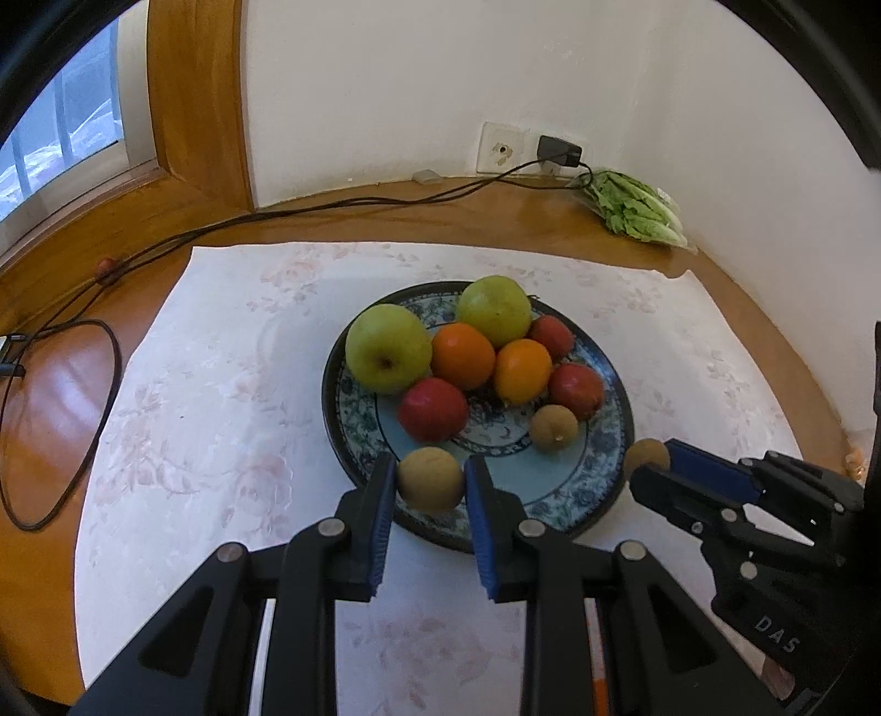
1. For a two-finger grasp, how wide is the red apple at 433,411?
31 mm
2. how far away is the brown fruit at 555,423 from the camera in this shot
158 mm
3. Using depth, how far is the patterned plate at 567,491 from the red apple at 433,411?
80 mm
